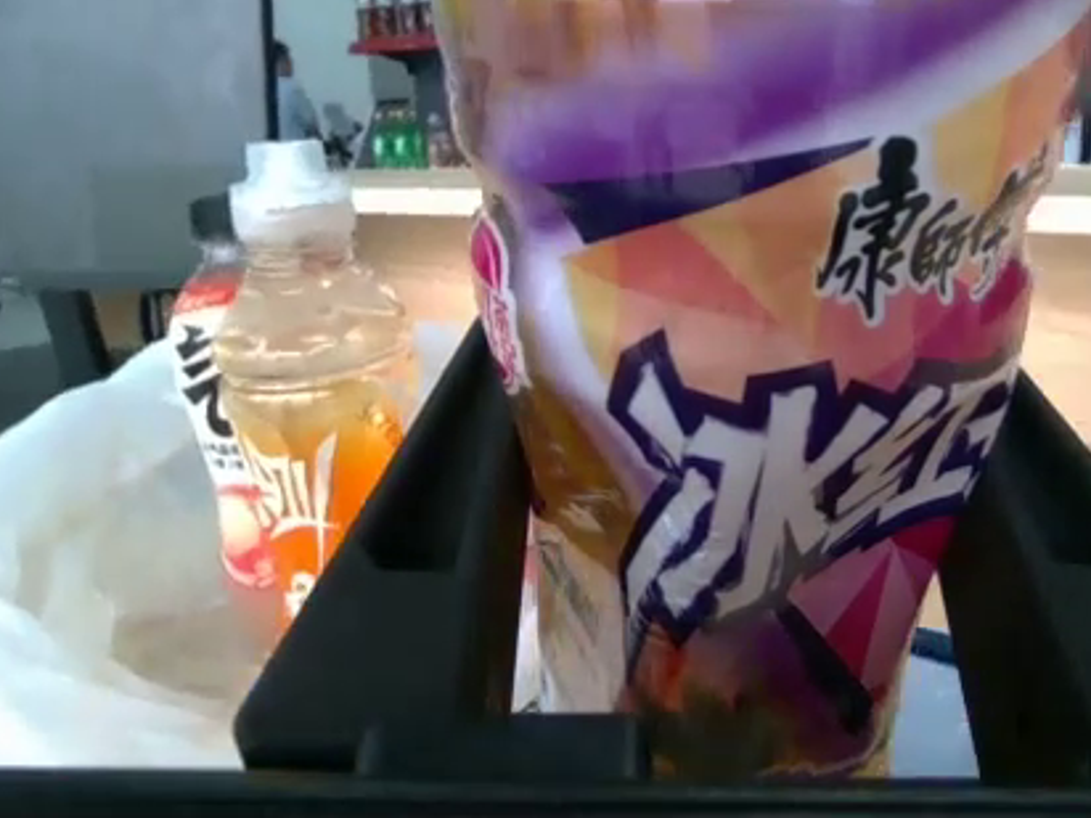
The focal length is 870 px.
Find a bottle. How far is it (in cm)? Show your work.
Pixel: (311, 342)
Edges: (230, 396), (410, 354)
Span in pixels = sqrt((410 - 230)**2 + (396 - 354)**2) = 185 px
Physical span ~ 6.0 cm
Distance = focal length * physical span / span in pixels = 870 * 6.0 / 185 = 28.2 cm
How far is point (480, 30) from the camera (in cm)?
6.8
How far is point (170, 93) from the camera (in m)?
0.711
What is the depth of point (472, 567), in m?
0.082
